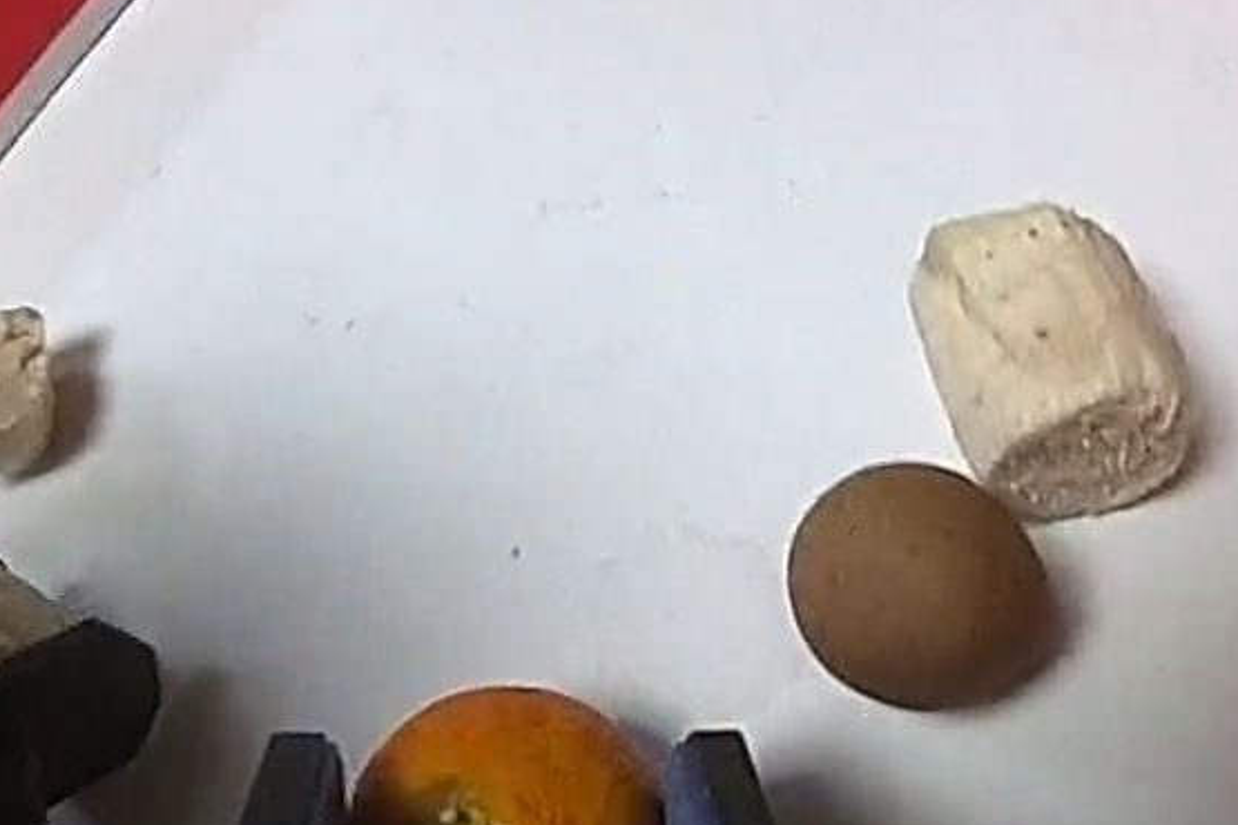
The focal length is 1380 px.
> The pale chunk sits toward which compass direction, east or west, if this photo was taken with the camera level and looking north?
East.
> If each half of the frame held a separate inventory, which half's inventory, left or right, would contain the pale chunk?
Right.
